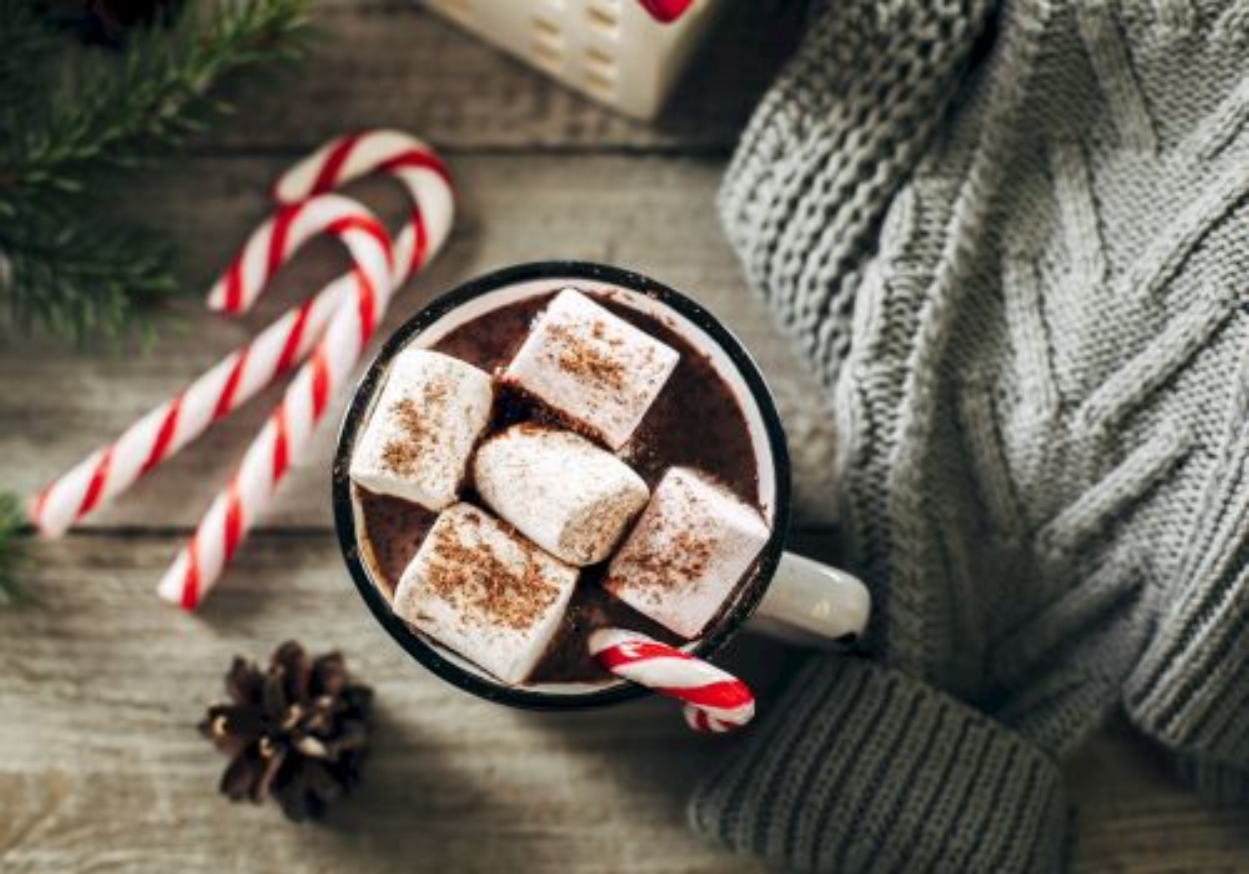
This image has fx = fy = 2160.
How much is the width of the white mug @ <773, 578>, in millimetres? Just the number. 84
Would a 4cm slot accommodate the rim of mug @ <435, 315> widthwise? No
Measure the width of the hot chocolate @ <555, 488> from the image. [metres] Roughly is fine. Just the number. 0.07
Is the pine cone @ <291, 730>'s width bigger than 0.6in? Yes
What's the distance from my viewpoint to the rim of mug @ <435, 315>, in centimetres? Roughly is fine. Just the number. 41
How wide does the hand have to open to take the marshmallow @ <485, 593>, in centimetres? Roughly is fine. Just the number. 3
